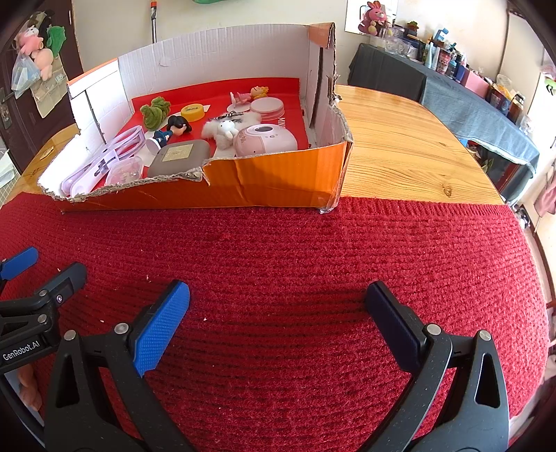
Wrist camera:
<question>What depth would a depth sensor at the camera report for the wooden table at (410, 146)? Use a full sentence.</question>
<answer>The distance from the camera to the wooden table at (410, 146) is 8.3 in.</answer>
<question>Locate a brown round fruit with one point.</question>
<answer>I can't spot any brown round fruit.</answer>
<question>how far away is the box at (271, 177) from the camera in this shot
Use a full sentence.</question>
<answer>The camera sees the box at (271, 177) at a depth of 4.2 in.</answer>
